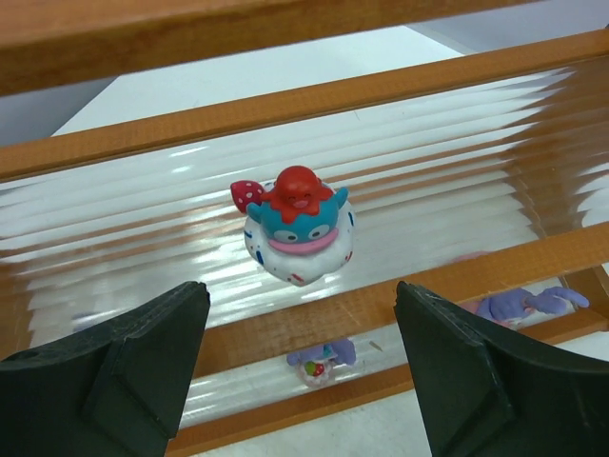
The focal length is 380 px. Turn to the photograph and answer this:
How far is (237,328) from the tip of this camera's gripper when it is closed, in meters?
0.043

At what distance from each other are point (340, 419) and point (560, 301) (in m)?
0.184

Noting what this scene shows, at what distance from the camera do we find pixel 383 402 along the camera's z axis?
30.4 cm

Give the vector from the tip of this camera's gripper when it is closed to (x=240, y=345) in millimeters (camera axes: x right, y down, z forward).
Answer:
(-25, 34, 17)

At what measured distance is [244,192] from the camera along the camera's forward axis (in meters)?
0.135

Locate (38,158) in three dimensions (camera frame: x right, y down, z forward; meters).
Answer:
(-0.142, -0.037, 0.199)

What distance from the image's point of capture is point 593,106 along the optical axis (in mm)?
240

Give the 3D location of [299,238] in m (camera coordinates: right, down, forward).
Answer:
(-0.001, 0.004, 0.127)

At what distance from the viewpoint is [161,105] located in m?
0.412

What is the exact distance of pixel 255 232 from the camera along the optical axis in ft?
0.450

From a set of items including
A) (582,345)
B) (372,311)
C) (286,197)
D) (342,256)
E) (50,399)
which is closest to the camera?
(50,399)

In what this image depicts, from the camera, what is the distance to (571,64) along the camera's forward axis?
0.243 metres

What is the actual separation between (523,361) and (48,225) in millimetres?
215

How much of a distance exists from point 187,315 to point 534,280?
0.162 meters

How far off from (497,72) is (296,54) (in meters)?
0.270

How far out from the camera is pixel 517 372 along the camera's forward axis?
0.214ft

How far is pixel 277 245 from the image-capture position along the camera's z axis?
0.433ft

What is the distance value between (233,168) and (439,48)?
1.219 ft

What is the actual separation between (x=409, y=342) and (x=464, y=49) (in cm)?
44.9

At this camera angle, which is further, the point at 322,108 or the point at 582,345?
the point at 582,345

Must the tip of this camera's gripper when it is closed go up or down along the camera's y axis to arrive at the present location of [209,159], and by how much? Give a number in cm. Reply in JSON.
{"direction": "up", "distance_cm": 5.7}

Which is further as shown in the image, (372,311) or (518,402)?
(372,311)

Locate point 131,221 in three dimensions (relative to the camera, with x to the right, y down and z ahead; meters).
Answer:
(-0.090, -0.003, 0.197)

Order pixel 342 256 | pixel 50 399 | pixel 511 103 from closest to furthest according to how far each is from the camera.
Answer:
pixel 50 399 < pixel 342 256 < pixel 511 103

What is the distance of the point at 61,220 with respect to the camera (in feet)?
0.637

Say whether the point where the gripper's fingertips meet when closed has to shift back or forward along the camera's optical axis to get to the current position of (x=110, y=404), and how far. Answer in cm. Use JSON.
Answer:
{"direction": "back", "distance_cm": 7.0}

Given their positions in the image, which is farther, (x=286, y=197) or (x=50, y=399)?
(x=286, y=197)
